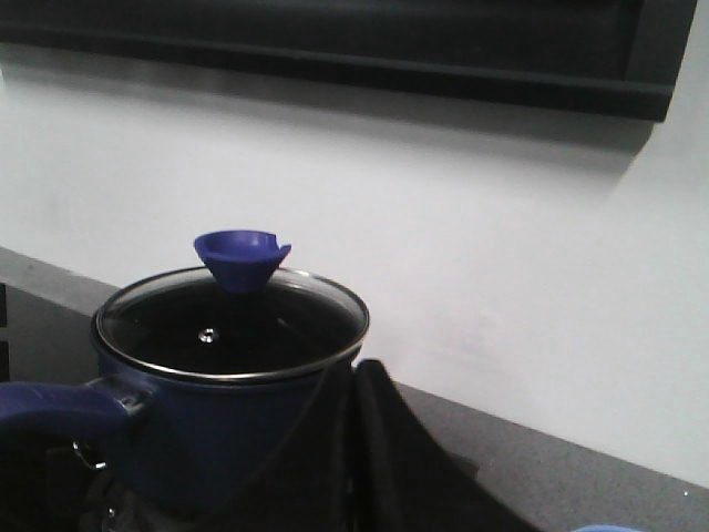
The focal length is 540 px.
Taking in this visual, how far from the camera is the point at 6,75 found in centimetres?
78.4

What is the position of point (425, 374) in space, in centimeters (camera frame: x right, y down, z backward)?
(7.5, 13.3, -60.5)

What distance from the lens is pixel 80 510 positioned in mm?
357

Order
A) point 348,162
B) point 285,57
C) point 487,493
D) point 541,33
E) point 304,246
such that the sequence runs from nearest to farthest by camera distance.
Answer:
1. point 487,493
2. point 541,33
3. point 285,57
4. point 348,162
5. point 304,246

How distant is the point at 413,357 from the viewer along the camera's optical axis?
0.608 metres

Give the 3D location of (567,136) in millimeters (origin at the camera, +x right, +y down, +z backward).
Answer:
(192, -108, -500)

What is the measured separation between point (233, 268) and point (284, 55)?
0.959 feet

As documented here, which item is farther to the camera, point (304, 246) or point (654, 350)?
point (304, 246)

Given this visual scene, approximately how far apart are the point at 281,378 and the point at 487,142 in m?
0.340

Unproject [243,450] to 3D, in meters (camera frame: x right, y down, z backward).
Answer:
(-0.063, 0.106, -0.295)

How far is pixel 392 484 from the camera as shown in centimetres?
6.8

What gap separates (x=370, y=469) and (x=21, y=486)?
1.381ft

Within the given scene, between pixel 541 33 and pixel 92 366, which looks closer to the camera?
pixel 541 33

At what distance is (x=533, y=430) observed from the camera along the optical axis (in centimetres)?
54.9

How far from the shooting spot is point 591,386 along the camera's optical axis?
0.534 m

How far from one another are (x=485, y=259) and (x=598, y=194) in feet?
0.397

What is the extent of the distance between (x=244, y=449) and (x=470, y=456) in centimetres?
26.9

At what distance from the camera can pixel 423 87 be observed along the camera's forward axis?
0.497 meters

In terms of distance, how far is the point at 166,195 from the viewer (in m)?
0.710

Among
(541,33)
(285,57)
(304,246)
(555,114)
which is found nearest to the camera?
(541,33)

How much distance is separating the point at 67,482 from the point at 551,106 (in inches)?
18.03

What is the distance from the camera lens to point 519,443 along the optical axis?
20.59 inches
